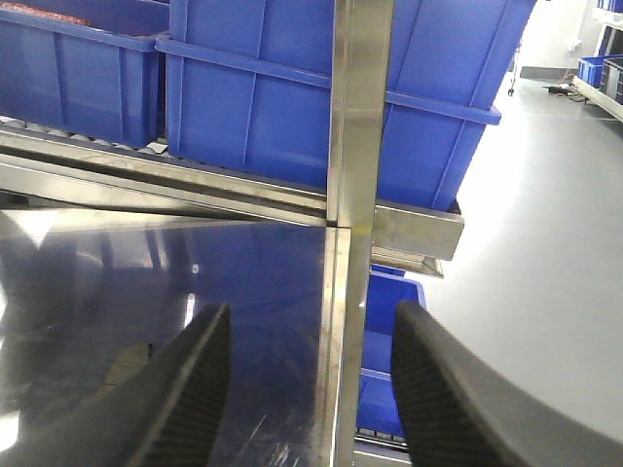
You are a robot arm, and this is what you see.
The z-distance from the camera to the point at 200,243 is 605 mm.
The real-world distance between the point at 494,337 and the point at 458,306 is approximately 175 mm.
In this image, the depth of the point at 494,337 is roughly 1673 mm.
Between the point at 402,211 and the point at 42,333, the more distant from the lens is the point at 402,211.
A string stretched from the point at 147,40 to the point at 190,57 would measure 74 mm.
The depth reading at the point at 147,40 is 680 mm.
